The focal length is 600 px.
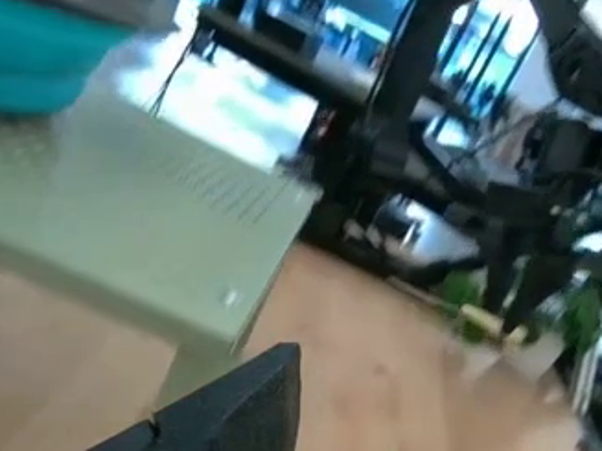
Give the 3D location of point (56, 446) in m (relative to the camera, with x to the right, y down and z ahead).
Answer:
(-0.133, 0.123, 0.354)

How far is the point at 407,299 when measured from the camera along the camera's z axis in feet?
2.463

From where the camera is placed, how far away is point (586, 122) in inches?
20.42

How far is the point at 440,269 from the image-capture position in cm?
75.7

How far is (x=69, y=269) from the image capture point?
9.09 inches

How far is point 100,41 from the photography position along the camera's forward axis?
296mm

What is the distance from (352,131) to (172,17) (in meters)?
0.452

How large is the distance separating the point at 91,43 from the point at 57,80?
0.033 m

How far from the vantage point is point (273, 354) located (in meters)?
0.103

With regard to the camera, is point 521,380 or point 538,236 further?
point 521,380

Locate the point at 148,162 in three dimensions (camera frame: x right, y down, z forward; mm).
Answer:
(-82, -34, 354)

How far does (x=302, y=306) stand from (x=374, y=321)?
9.0cm

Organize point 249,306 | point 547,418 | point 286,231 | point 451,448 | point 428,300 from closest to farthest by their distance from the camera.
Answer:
point 249,306
point 286,231
point 451,448
point 547,418
point 428,300

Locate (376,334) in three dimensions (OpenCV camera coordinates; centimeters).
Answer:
(8.1, 11.6, 63.1)

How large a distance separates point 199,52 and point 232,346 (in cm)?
117.5

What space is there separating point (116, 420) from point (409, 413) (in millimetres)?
249

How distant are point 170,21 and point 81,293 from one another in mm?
141

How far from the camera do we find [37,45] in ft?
0.920

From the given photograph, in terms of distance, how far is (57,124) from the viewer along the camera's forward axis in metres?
0.349

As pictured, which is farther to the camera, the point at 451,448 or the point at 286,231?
the point at 451,448

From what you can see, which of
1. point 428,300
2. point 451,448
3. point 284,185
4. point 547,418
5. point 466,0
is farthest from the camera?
point 428,300

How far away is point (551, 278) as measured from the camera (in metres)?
0.502

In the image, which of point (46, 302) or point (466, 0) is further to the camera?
point (466, 0)
